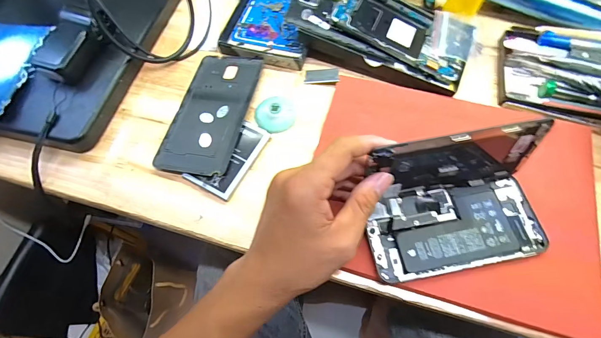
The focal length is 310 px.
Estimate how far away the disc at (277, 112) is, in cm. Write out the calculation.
Edge pixels: (254, 114), (296, 114)
Real size ≈ 4.3 cm
Apparent size = 296 − 254 = 42 px
Depth = focal length × real size ÷ apparent size = 310 × 4.3 ÷ 42 = 31.7 cm
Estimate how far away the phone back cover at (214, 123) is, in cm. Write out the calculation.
Edge pixels: (233, 56), (186, 173)
Real size ≈ 13.1 cm
Apparent size = √((233 − 186)² + (173 − 56)²) = 126 px
Depth = focal length × real size ÷ apparent size = 310 × 13.1 ÷ 126 = 32.2 cm
